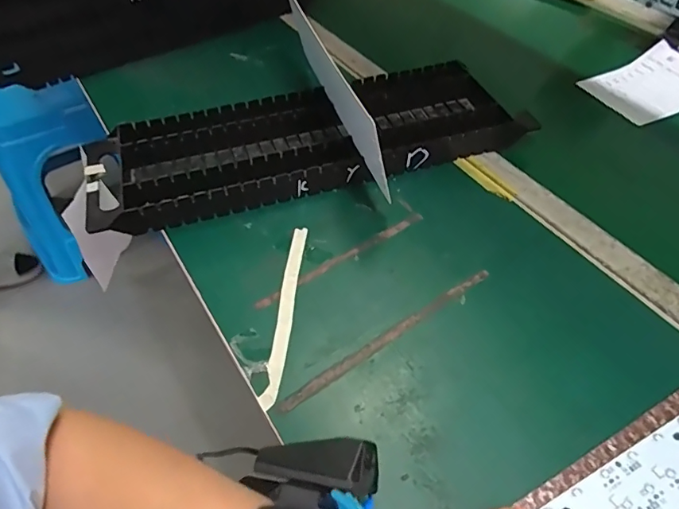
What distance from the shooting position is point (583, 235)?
1.411 feet

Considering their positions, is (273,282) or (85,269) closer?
(273,282)

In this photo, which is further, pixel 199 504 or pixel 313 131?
pixel 313 131

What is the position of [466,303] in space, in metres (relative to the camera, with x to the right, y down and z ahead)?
(0.105, 0.040, 0.395)

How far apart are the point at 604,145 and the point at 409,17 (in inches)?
18.30

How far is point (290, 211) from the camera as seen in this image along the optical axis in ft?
1.535

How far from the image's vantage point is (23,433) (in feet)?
0.853

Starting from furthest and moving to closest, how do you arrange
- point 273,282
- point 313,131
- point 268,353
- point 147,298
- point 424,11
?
point 147,298 → point 424,11 → point 313,131 → point 273,282 → point 268,353

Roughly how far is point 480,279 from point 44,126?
1.090m

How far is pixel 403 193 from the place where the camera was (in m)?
0.479

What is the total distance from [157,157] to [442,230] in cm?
30.0

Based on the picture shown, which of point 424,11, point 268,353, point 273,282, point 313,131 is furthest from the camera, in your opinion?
point 424,11

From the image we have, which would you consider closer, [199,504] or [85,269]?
[199,504]

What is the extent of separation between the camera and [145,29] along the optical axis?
2.141 ft

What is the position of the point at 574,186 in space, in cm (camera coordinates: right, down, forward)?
(50.0, -14.5, 102.1)

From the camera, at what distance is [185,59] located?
25.99 inches

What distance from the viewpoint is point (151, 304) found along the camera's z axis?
50.81 inches

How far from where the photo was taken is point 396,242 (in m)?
0.440

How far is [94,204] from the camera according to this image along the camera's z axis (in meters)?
0.445

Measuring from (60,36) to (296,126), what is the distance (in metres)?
0.346

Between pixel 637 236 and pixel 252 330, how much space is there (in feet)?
2.752

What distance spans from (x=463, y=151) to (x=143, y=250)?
0.972 m

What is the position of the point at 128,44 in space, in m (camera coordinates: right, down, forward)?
(-0.290, -0.289, 0.658)
